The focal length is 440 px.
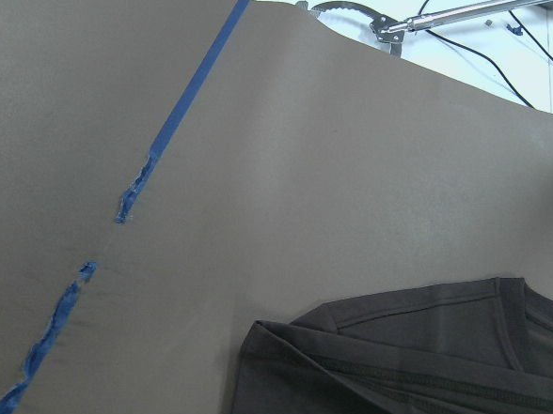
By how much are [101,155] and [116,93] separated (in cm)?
5.8

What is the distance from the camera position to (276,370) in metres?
0.27

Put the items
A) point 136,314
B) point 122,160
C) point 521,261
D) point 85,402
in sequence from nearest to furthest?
1. point 85,402
2. point 136,314
3. point 122,160
4. point 521,261

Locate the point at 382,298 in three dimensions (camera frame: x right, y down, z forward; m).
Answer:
(0.073, 0.063, 0.302)

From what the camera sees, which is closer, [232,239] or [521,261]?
[232,239]

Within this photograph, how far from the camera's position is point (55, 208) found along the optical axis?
0.29m

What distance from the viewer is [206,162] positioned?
1.071ft

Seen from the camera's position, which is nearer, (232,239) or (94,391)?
(94,391)

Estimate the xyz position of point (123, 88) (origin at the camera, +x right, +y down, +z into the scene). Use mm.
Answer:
(-119, -93, 343)

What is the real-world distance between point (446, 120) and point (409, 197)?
0.10 metres

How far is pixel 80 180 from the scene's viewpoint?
0.986 ft

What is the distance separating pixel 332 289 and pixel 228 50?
0.23 m

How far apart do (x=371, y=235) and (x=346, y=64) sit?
17.4 centimetres

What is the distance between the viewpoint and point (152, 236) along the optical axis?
29.2cm

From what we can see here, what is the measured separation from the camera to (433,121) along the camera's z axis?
392 mm

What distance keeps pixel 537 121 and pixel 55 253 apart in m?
0.43

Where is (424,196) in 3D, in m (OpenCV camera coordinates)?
(0.120, -0.008, 0.351)

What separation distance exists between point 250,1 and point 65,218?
269mm

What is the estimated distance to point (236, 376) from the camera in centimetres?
26.1

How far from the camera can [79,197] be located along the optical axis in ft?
0.97

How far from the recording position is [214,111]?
1.150 ft

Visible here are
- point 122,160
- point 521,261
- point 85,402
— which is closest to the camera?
point 85,402

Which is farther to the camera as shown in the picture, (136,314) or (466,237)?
(466,237)
